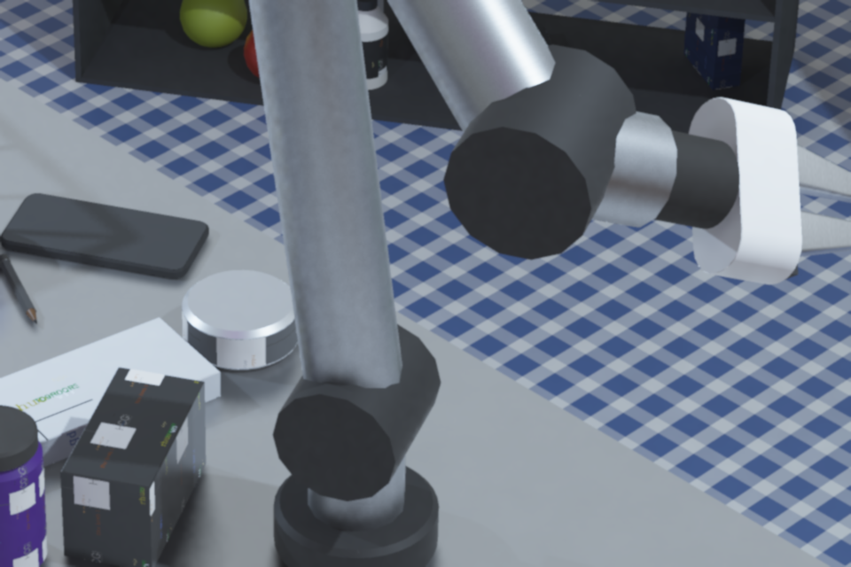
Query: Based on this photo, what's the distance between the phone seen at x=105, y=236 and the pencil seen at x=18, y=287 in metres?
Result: roughly 0.1 meters
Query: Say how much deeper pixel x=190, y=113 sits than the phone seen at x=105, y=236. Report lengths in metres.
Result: 1.6 meters behind.
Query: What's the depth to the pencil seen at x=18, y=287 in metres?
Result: That's 2.7 meters.
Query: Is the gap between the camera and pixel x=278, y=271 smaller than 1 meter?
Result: No
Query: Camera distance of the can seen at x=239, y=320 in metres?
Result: The camera is 2.6 meters from the can seen at x=239, y=320.
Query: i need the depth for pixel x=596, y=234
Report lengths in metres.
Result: Looks like 4.1 meters.
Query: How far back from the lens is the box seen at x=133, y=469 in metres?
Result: Approximately 2.4 meters.
